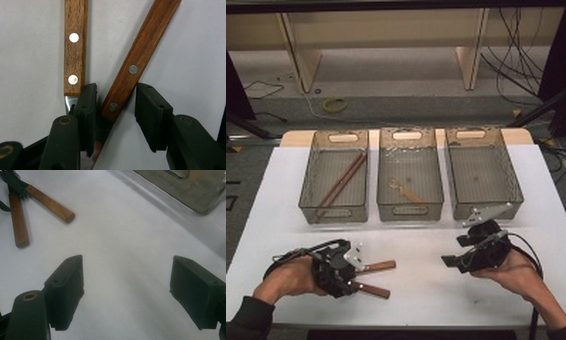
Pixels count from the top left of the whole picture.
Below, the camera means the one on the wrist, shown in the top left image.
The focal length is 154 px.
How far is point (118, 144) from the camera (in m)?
0.110
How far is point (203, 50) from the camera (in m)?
0.109
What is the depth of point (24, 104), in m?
0.109
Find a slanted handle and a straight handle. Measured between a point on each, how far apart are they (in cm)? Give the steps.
Slanted handle: at (137, 60), depth ≈ 8.8 cm
Straight handle: at (75, 45), depth ≈ 8.5 cm
Offset across the image ≈ 3.6 cm
Depth offset = 8.8 - 8.5 = 0.3 cm
Total distance = √(offset across the image² + depth offset²) = √(3.6² + 0.3²) = 3.6 cm
